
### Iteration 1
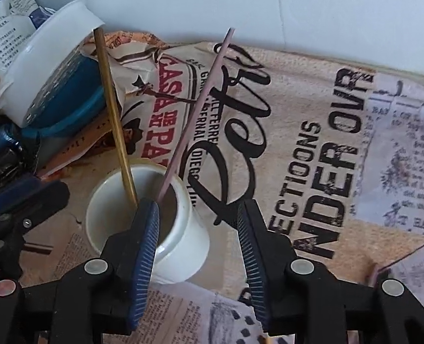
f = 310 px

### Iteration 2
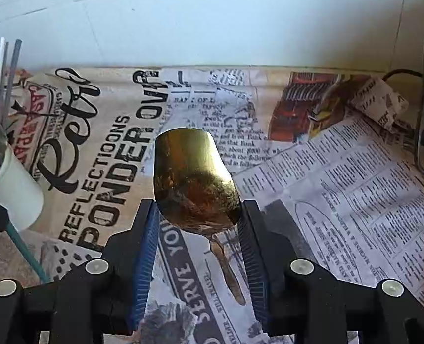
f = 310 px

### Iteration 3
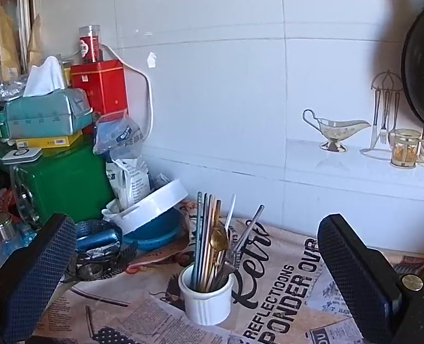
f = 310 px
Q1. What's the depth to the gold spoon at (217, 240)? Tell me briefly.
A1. Close to 21.0in.

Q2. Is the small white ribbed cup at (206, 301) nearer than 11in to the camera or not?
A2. Nope.

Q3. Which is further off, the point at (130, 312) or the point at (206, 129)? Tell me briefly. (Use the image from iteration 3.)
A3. Looks like the point at (206, 129).

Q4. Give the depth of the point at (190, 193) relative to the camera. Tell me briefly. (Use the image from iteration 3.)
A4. Around 31.1in.

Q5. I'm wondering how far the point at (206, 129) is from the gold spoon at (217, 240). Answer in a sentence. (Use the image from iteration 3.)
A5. I'd say 10.6in.

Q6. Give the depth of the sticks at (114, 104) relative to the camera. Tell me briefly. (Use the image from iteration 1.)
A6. Estimated at 8.7in.

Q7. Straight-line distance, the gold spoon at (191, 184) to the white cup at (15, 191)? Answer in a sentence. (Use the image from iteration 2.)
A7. I get 11.8in.

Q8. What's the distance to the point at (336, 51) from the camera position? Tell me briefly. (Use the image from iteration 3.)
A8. Estimated at 19.1in.

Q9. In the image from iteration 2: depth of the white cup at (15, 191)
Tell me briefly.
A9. About 12.1in from the camera.

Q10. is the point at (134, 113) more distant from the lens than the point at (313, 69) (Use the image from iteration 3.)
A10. Yep.

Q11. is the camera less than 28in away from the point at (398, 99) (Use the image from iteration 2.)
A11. Yep.

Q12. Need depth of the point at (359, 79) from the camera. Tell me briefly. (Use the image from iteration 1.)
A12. 11.2in, roughly.

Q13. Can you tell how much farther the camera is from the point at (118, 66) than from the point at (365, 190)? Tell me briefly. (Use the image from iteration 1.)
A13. Just about 3.5in.

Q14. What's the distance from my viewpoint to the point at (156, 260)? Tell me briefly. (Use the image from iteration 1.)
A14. Somewhere near 8.2in.

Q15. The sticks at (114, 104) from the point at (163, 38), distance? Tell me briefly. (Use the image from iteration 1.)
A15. ~8.7in

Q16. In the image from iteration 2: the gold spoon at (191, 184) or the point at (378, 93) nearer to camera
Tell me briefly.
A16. Looks like the gold spoon at (191, 184).

